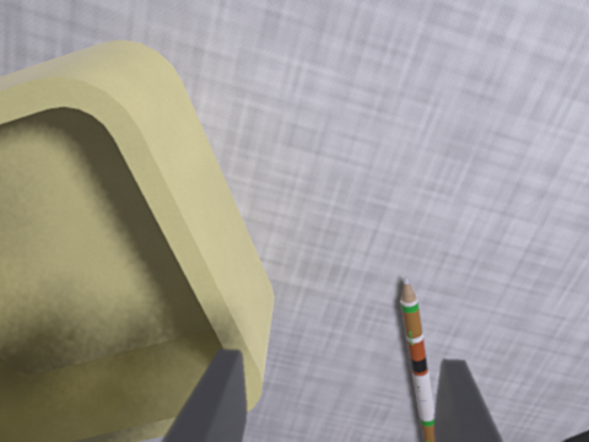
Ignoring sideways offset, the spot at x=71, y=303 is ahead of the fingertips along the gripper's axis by 11 cm.
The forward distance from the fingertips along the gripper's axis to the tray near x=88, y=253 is 11 cm.
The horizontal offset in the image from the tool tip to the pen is 3 cm right.
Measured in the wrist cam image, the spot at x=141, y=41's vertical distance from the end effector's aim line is 4 cm up.
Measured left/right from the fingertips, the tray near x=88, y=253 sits 11 cm left.
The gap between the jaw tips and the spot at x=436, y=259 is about 14 cm.
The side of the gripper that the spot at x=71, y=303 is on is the left.
